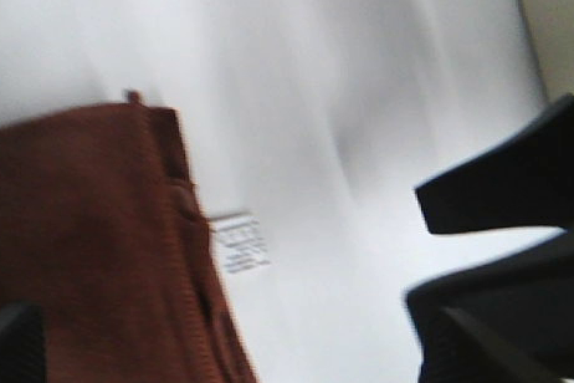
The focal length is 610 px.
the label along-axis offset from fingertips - 145 mm
